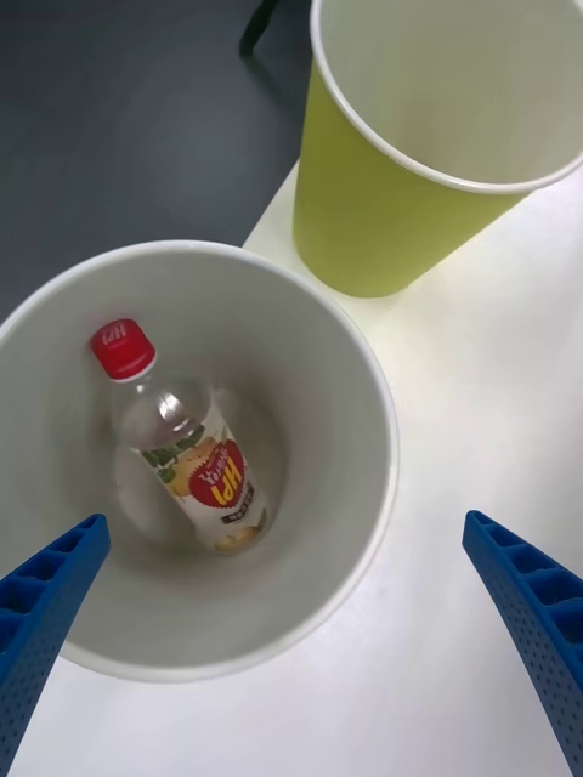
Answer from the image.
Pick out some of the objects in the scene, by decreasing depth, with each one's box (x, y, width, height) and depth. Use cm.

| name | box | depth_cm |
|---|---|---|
| green bucket | [294, 0, 289, 296] | 44.7 |
| plastic bottle | [90, 319, 180, 235] | 29.2 |
| white bucket | [0, 242, 397, 439] | 27.7 |

